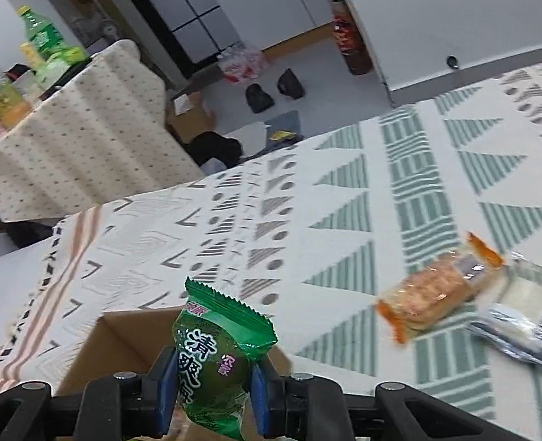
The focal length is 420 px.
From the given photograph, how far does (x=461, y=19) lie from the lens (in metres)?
1.207

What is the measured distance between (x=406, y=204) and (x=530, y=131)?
16.9 cm

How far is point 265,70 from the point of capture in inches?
96.27

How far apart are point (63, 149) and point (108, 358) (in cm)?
62.9

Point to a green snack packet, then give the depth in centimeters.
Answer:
(218, 370), 12.1 centimeters

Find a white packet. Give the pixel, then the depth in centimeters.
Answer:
(525, 310), 23.5 centimeters

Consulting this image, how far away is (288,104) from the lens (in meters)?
1.913

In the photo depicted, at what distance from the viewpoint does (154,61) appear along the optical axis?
10.170 feet

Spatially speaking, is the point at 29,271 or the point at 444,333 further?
the point at 29,271

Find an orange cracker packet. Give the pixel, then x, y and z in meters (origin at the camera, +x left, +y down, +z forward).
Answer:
(438, 288), at (-0.125, 0.047, 0.292)

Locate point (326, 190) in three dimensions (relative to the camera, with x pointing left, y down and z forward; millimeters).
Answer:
(-66, -36, 499)

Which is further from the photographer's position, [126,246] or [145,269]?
[126,246]

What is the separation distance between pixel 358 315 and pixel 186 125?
1829 mm

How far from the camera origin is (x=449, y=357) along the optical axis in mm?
265

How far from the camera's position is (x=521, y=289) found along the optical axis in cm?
25.1

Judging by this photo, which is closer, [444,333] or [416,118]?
[444,333]

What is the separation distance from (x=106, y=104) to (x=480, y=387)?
34.67 inches

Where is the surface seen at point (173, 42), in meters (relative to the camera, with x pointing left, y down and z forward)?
(0.726, -1.420, 3.063)

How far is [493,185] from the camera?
0.364 metres

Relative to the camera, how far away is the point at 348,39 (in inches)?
66.37
